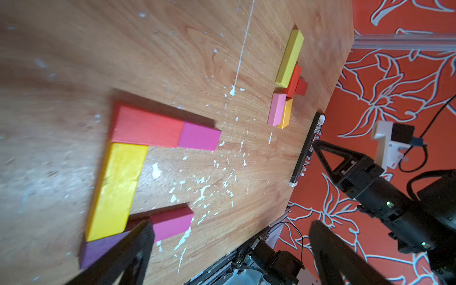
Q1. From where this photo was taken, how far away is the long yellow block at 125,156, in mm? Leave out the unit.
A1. 141

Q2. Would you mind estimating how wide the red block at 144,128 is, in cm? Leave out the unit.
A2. 2.9

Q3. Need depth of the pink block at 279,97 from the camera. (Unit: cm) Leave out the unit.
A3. 30.3

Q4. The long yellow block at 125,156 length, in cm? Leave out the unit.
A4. 8.8

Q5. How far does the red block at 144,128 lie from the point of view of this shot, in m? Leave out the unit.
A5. 0.143

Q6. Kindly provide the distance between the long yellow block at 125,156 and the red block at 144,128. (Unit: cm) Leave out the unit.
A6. 2.9

